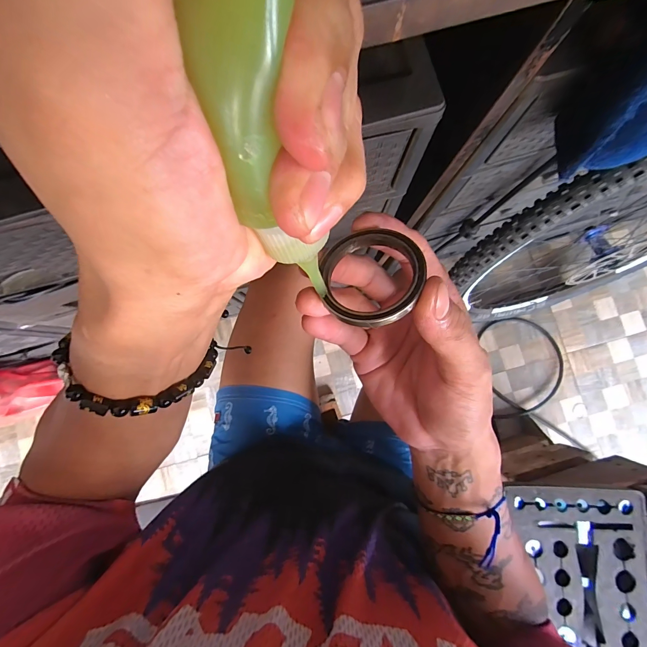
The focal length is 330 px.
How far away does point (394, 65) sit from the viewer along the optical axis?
319 mm

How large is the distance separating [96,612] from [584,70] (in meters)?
0.587

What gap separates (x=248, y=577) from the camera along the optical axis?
24.1 cm

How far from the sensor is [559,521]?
0.570 meters

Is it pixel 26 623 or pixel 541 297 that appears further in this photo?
pixel 541 297

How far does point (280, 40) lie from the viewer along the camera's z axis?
6.0 centimetres

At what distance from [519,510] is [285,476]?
43.9 centimetres

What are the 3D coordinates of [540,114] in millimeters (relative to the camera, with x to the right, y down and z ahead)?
(245, -236, 371)

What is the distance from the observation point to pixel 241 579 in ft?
0.780

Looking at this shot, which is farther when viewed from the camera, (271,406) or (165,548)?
(271,406)

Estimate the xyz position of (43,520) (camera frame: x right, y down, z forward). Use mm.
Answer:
(-175, 123, 205)

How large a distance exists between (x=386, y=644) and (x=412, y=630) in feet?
0.077

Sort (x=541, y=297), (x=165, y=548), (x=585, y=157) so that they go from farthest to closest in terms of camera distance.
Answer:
(x=541, y=297) > (x=585, y=157) > (x=165, y=548)

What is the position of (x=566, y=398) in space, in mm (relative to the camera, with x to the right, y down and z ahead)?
(755, 234, 1021)

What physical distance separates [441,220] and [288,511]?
0.593 metres

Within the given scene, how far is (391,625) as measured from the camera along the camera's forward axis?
0.704 ft

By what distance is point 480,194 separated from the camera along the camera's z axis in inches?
22.72

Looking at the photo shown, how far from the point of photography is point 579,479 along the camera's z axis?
669 millimetres

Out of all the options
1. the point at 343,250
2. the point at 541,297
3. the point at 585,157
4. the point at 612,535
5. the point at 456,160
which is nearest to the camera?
the point at 343,250

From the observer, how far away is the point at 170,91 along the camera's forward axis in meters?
0.060

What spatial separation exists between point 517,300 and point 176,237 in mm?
1123

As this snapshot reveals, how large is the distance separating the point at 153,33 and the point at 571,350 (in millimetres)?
1276

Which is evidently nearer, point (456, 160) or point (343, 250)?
point (343, 250)
